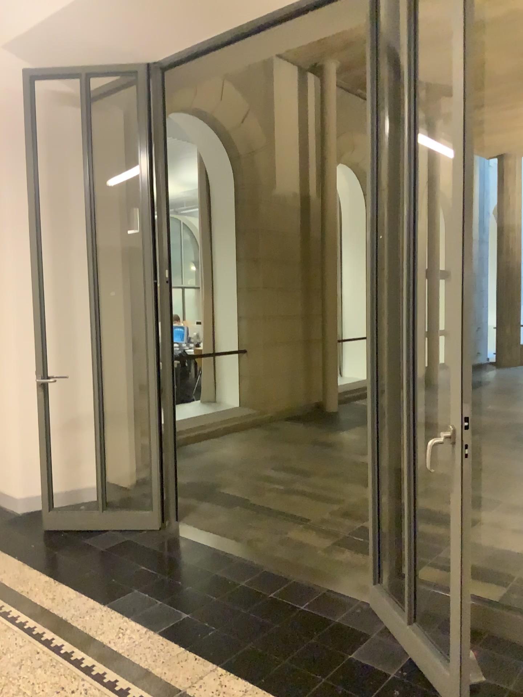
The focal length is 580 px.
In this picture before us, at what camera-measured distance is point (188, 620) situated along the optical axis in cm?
276

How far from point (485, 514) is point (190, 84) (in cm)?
365

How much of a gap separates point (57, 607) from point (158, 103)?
3033 mm

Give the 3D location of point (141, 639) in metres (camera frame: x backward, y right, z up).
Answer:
(-2.60, -0.53, -1.34)

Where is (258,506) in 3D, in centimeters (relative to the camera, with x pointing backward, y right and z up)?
(-425, -1, -122)

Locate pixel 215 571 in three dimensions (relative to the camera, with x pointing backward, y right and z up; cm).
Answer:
(-325, -25, -130)

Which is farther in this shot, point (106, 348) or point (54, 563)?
point (106, 348)

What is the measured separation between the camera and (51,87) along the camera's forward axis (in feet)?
14.2

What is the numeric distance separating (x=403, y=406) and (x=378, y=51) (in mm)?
1641

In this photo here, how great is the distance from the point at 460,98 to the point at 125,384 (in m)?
3.46

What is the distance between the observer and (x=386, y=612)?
2.71 m

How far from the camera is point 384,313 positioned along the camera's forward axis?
9.51 ft

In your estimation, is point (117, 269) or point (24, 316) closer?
point (24, 316)

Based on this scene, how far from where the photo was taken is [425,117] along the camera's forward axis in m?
2.22

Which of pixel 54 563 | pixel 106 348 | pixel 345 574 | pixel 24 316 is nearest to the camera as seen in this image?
pixel 345 574

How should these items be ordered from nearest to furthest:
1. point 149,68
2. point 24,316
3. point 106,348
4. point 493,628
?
point 493,628, point 149,68, point 24,316, point 106,348

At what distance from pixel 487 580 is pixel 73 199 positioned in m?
3.77

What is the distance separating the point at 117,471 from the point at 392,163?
3.21m

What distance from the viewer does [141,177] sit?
12.5 feet

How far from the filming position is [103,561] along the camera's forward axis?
341cm

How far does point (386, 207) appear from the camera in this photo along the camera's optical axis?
114 inches

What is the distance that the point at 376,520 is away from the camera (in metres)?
3.04

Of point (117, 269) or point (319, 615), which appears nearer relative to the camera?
point (319, 615)
